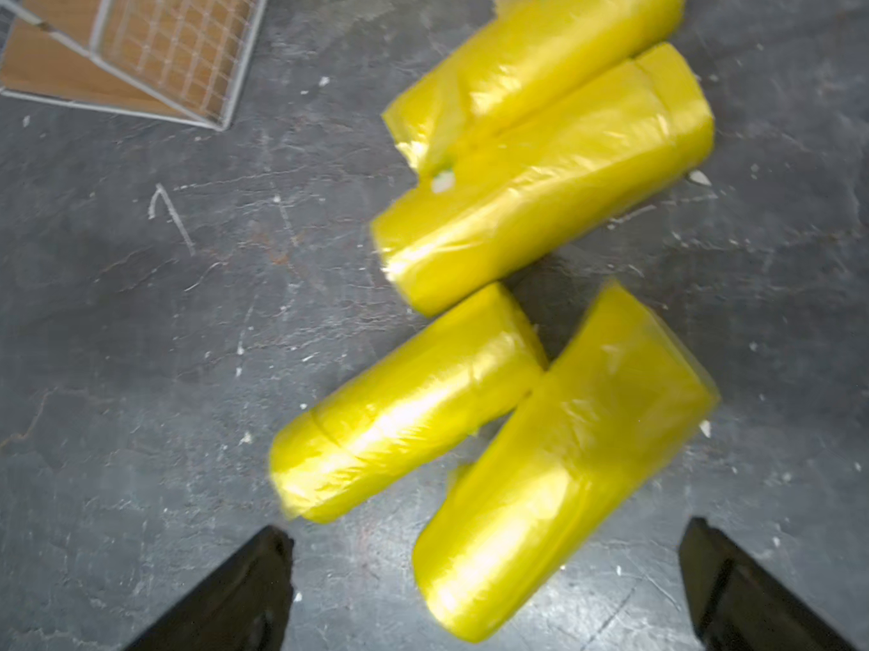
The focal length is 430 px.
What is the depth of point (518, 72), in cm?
18.4
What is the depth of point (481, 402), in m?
0.179
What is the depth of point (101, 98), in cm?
33.6
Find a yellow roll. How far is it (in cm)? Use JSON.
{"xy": [614, 409], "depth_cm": 15.1}
